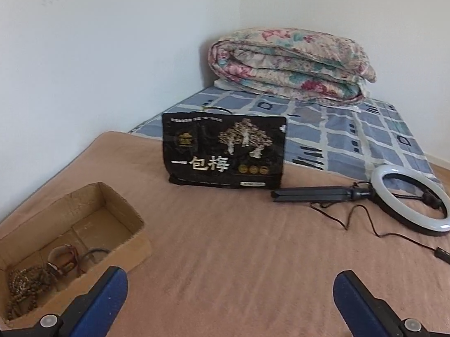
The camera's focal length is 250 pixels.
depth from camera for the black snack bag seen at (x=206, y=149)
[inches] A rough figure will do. 19
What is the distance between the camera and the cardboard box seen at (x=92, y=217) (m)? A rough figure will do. 0.42
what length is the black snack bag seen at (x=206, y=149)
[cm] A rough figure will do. 23
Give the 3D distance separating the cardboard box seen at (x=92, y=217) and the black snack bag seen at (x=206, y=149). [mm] 253
